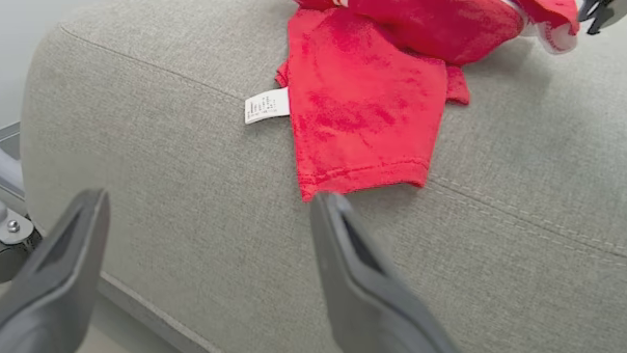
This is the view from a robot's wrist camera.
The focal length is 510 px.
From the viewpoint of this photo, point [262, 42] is 39.0 cm away.
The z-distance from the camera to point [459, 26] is 36.5 cm.
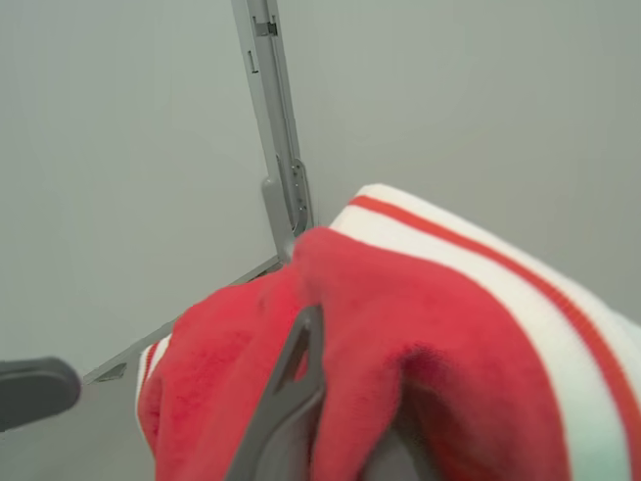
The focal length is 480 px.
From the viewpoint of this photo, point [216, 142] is 82.5 cm away.
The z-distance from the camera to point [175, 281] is 83.7 cm.
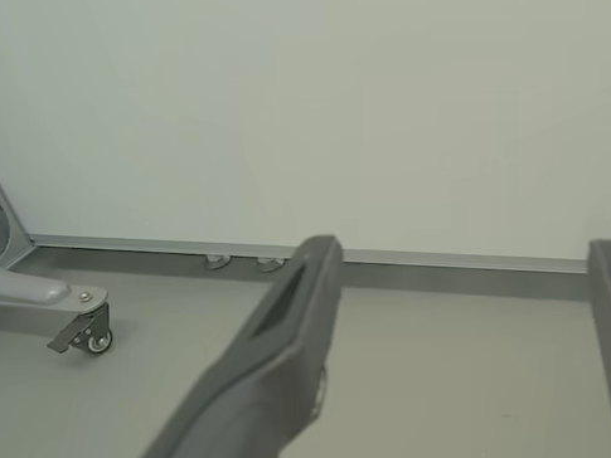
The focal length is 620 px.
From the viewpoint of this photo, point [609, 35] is 52.4 cm away.
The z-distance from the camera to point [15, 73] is 83.8 cm.
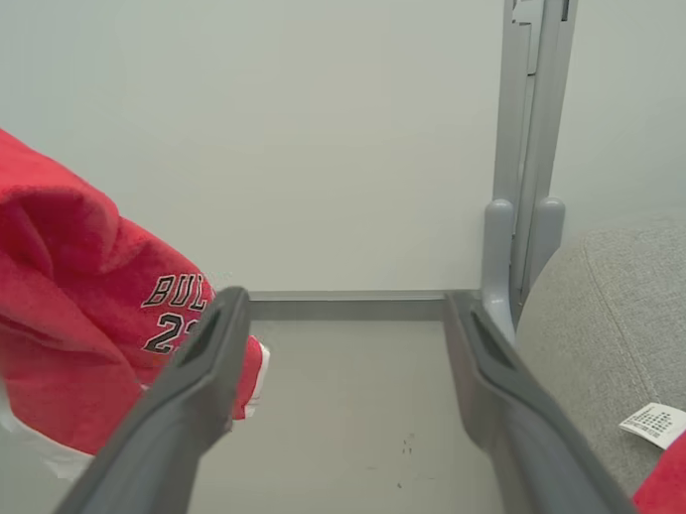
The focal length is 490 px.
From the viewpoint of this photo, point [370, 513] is 56.7 cm away.
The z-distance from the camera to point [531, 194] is 69.0 cm.
